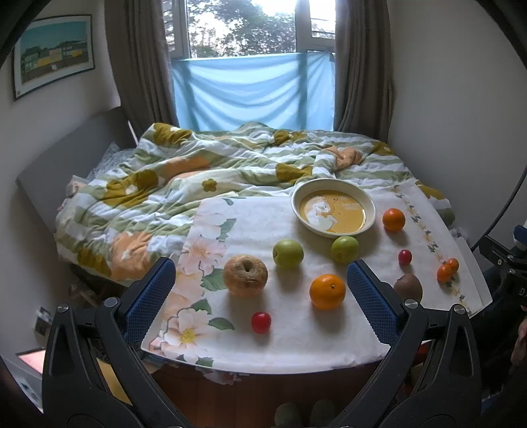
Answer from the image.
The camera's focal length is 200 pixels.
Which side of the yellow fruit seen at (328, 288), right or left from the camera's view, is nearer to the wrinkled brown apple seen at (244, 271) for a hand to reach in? left
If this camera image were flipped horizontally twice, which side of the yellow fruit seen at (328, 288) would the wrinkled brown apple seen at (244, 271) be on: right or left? left
